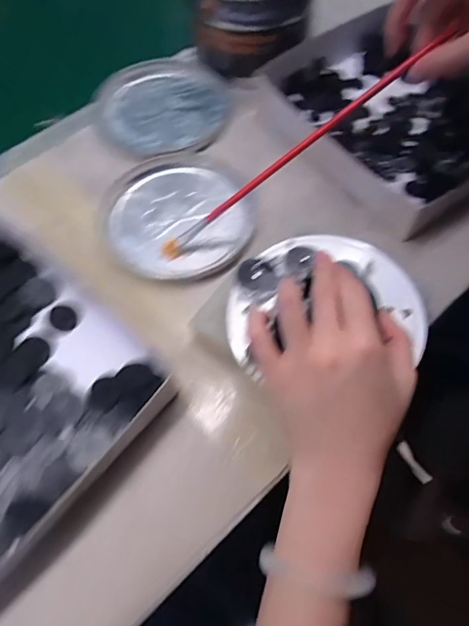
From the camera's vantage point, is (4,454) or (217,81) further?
(217,81)

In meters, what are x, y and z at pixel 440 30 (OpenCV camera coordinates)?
(0.137, -0.188, 0.290)

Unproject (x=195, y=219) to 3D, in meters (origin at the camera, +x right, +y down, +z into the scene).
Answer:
(-0.033, -0.080, 0.376)

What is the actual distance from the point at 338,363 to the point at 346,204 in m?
0.189

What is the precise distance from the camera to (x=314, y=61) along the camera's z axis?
43.8 cm

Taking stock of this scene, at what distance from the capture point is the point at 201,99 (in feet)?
1.451

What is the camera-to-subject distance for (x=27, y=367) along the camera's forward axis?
12.32 inches

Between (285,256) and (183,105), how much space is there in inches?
9.43

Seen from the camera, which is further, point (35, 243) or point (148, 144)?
point (148, 144)

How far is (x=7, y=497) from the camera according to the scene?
27.0cm

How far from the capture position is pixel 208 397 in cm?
29.9

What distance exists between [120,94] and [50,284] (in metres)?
0.225

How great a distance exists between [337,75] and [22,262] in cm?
35.7

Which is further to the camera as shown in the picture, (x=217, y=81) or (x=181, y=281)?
(x=217, y=81)

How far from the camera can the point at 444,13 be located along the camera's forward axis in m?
0.275

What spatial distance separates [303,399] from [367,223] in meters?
0.193

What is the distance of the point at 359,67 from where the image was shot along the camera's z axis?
1.513 feet

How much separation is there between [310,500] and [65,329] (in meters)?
0.212

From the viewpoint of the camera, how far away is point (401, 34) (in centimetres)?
29.3

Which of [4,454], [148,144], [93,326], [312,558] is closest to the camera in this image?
[312,558]

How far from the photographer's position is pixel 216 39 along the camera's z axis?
41.2 centimetres

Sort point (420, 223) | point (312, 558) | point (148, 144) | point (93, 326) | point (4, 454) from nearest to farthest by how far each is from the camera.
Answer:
point (312, 558) < point (4, 454) < point (93, 326) < point (420, 223) < point (148, 144)

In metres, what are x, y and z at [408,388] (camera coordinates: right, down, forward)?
(0.098, 0.043, 0.245)
